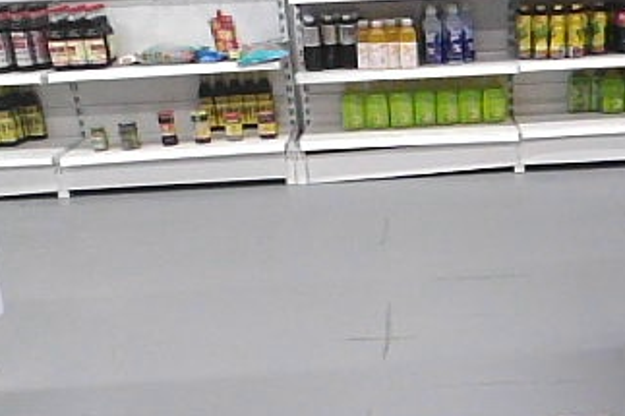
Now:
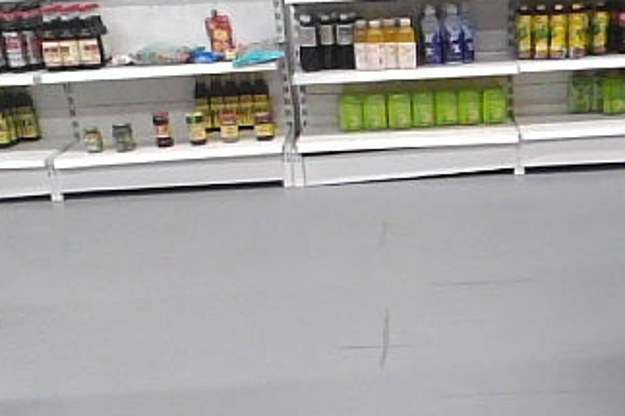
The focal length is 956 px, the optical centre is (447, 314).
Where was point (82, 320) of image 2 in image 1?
[90, 313]
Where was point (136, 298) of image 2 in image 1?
[143, 293]
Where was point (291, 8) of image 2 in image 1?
[294, 9]
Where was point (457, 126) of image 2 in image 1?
[458, 125]
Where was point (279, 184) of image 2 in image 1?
[282, 182]
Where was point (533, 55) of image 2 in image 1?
[532, 54]
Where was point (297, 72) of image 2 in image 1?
[300, 71]
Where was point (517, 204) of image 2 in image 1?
[517, 201]
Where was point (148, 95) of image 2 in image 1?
[153, 94]
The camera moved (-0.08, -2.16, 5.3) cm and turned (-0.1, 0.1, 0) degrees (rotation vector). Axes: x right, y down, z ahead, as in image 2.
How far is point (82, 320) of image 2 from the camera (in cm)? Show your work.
Match in image 1: (90, 313)
Lens distortion: small
Corrected for the turn = (90, 313) rotated by (0.1, -0.1, 0) degrees = (88, 311)
Parallax in y = 311 - 320 = -9 px, too small to triangulate
Depth by eye ≈ 269.5 cm
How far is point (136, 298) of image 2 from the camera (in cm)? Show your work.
Match in image 1: (143, 293)
Lens distortion: small
Corrected for the turn = (143, 293) rotated by (0.1, -0.1, 0) degrees = (141, 291)
Parallax in y = 291 - 298 = -7 px, too small to triangulate
Depth by eye ≈ 283.3 cm
